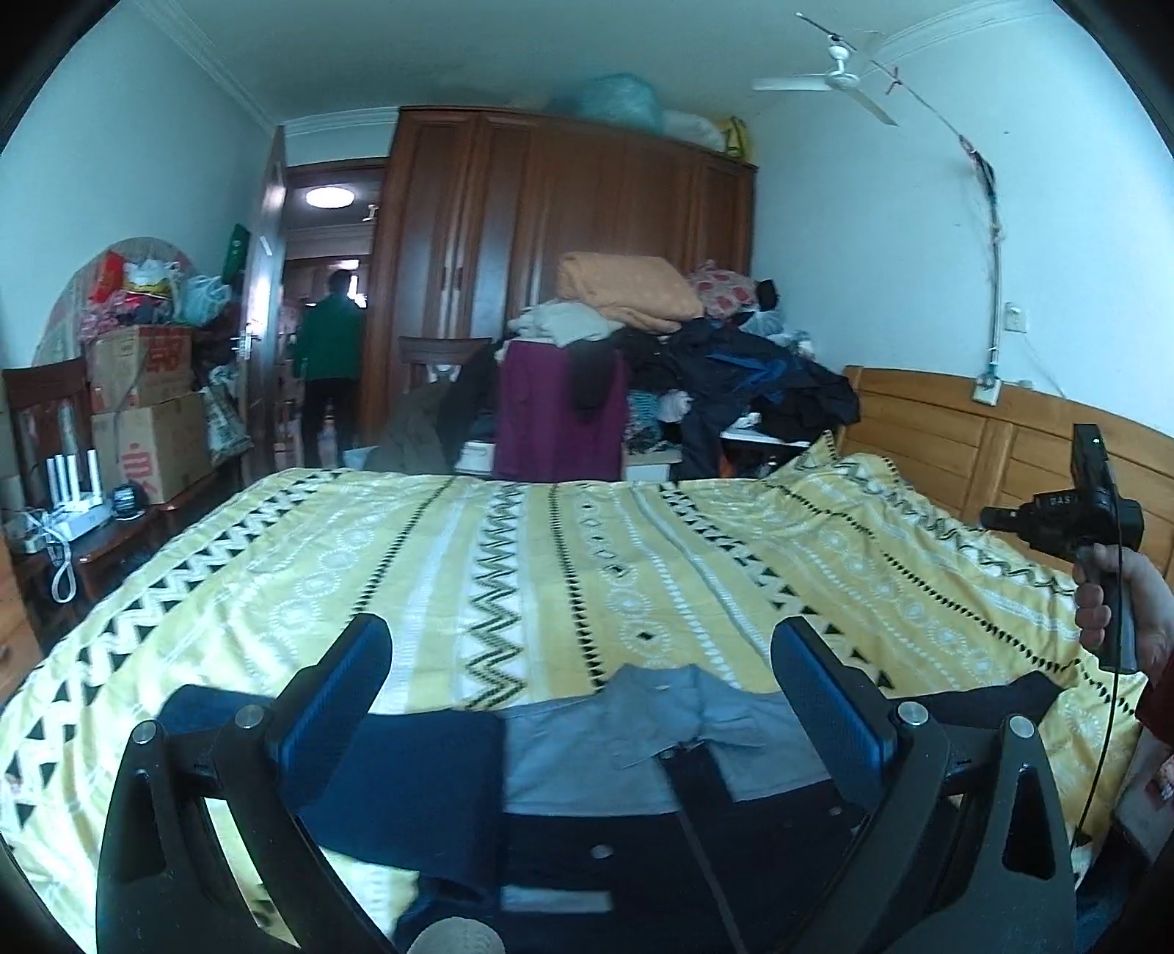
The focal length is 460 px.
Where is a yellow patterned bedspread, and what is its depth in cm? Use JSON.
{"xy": [511, 594], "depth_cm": 69.8}
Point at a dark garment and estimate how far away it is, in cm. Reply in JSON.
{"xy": [470, 395], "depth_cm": 165.6}
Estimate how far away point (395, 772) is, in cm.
32.6
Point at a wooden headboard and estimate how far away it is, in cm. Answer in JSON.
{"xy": [968, 455], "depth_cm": 98.7}
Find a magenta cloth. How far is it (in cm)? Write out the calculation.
Location: (548, 442)
Edge pixels: (497, 409), (626, 417)
Size in pixels = sqrt((626 - 497)^2 + (417 - 409)^2) = 129 px
Real size ≈ 47.1 cm
Distance from the camera = focal length * real size / size in pixels = 460 * 47.1 / 129 = 168.0 cm
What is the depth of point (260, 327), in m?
1.844
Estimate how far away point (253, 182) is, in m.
1.638
